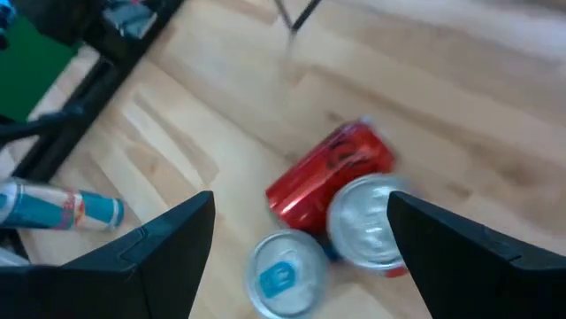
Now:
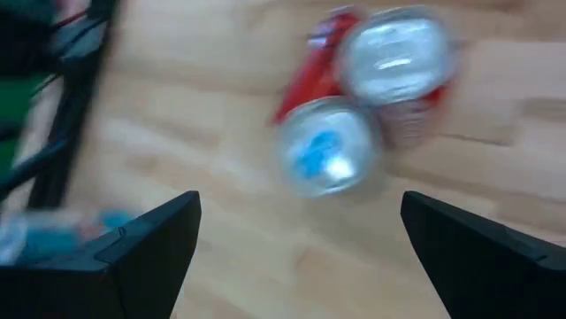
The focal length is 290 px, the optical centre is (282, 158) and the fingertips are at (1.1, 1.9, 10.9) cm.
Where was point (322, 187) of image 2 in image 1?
[267, 309]
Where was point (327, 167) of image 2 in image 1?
[277, 295]
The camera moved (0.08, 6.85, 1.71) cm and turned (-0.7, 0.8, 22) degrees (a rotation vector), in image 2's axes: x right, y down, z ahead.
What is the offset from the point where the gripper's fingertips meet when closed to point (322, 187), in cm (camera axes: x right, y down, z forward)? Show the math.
In image 1: (267, 309)
Lens distortion: small
Without the rotation = (267, 309) rotated by (0.7, -0.8, -22) degrees = (320, 300)
Disparity in y = 300 - 187 = 113 px
Pixels from centre = 300 - 158 = 142 px
Depth = (focal length × move down - pixels from centre × move ahead) / disparity = (290 × 6.85 - 142 × 1.71) / 113 = (1986.5 - 242.82) / 113 = 1743.68 / 113 = 15.4 cm
Right of the camera = (x - centre x) × depth / focal length = (322 - 282) × 15.4 / 290 = 2.1 cm
Down from the camera = (y - centre y) × depth / focal length = (187 - 158) × 15.4 / 290 = 1.5 cm
Offset = (right, down, depth) - fingertips = (2.1, 1.5, 15.4) - (1.1, 1.9, 10.9) = (1.0, -0.4, 4.5) cm
Between the fingers? no
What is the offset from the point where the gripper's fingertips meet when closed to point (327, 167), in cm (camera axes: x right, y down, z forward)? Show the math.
In image 1: (277, 295)
Lens distortion: small
Without the rotation = (277, 295) rotated by (0.7, -0.8, -22) degrees = (324, 283)
Disparity in y = 283 - 167 = 116 px
Pixels from centre = 283 - 158 = 125 px
Depth = (focal length × move down - pixels from centre × move ahead) / disparity = (290 × 6.85 - 125 × 1.71) / 116 = (1986.5 - 213.75) / 116 = 1772.75 / 116 = 15.3 cm
Right of the camera = (x - centre x) × depth / focal length = (327 - 282) × 15.3 / 290 = 2.4 cm
Down from the camera = (y - centre y) × depth / focal length = (167 - 158) × 15.3 / 290 = 0.5 cm
Offset = (right, down, depth) - fingertips = (2.4, 0.5, 15.3) - (1.1, 1.9, 10.9) = (1.3, -1.4, 4.4) cm
Between the fingers? no
